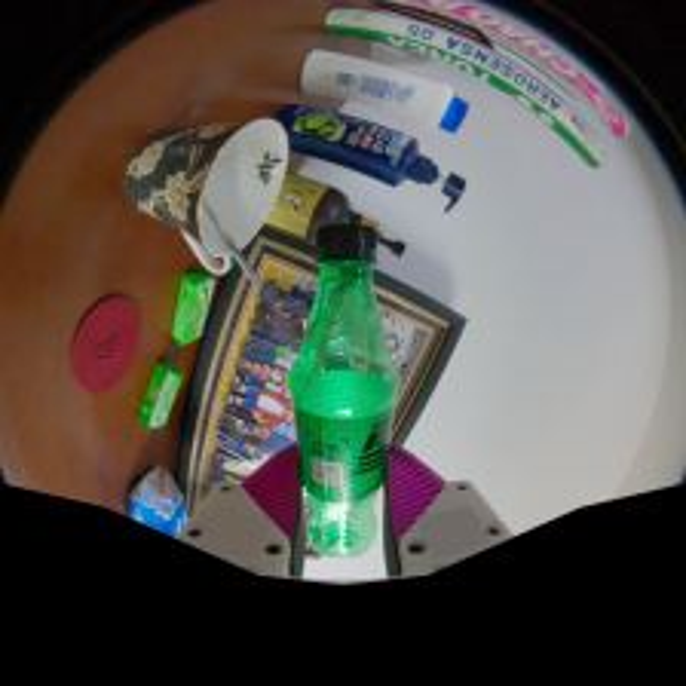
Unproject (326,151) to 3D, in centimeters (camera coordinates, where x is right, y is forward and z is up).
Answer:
(-2.0, 24.6, 21.5)

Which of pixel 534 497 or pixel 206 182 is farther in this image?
pixel 534 497

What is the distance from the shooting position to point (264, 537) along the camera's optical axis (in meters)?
0.069

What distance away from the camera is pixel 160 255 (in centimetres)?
19.5

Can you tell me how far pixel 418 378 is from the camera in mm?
407

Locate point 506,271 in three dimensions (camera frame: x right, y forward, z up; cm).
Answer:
(31.3, 43.2, 13.6)

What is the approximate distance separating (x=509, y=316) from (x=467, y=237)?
17.5 centimetres

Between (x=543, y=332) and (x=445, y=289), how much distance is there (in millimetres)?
259

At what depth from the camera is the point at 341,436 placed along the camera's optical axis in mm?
106

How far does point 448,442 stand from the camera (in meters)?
0.494

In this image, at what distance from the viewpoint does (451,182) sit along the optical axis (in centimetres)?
25.0

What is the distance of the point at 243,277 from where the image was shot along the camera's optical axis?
339 mm

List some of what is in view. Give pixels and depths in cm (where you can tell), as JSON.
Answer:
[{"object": "white table", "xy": [568, 307], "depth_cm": 44.3}, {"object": "green bottle", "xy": [344, 399], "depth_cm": 10.3}, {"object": "white cup", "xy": [222, 185], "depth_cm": 15.4}, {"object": "blue cap", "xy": [454, 114]}, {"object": "red round disc", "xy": [114, 326]}, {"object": "striped package", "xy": [460, 62]}]

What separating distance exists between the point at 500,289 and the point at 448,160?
268 millimetres

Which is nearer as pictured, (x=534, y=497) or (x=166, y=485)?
(x=166, y=485)

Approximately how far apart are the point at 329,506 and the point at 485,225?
19.91 inches

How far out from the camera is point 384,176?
252mm
